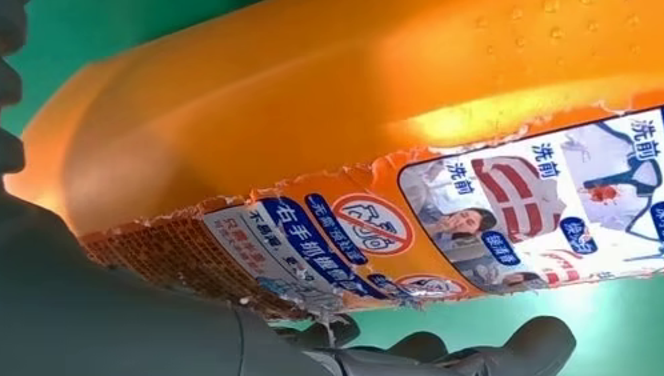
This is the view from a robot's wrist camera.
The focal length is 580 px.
Find the orange bottle. Give the pixel, then the depth in cm. (599, 72), 7.8 centimetres
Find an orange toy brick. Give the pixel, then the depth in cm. This photo doesn't show any orange toy brick.
